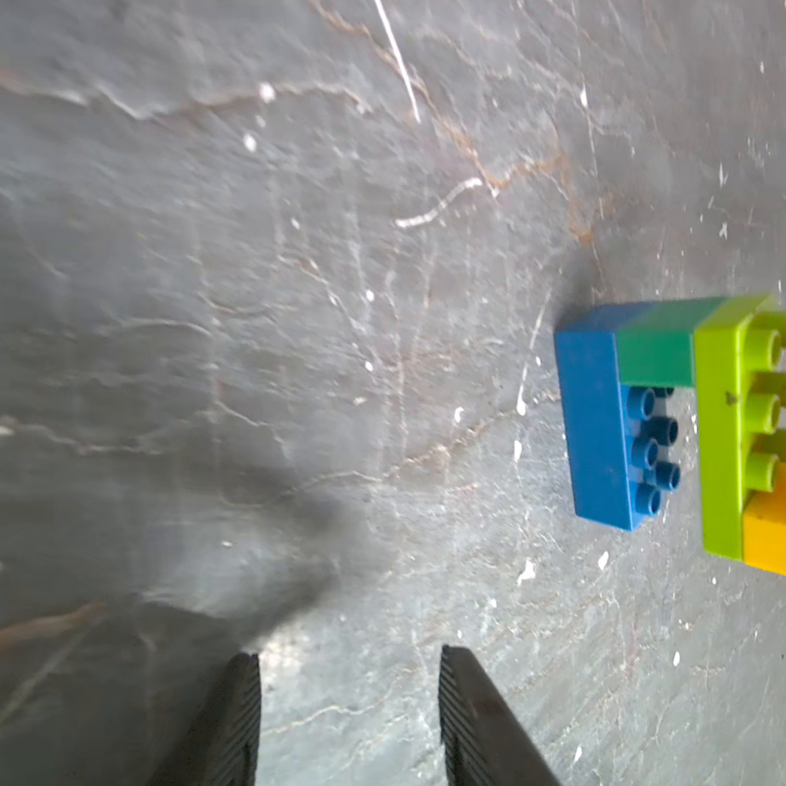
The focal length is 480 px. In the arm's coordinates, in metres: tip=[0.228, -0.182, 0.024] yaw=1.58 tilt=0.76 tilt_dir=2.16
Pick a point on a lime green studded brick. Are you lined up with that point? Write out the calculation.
Lime green studded brick: pixel (742, 338)
Spot straight below the gripper: (311, 652)
Gap right in the image ≈ 0.093 m
Gap up in the image ≈ 0.064 m
Image right, in the arm's axes = (cos(yaw), sin(yaw)) = (cos(1.58), sin(1.58)) = (-0.009, 1.000)
Image up, in the arm's axes = (-sin(yaw), cos(yaw)) = (-1.000, -0.009)
Move = gap right · image right + gap up · image up = 0.093 · (-0.009, 1.000) + 0.064 · (-1.000, -0.009) = (-0.065, 0.092) m
New position = tip + move = (0.228, -0.182) + (-0.065, 0.092) = (0.163, -0.090) m
Distance to move = √((-0.065)² + 0.092²) = 0.113 m
Lined up (within 0.02 m)? 0.113 ≥ 0.02, so no
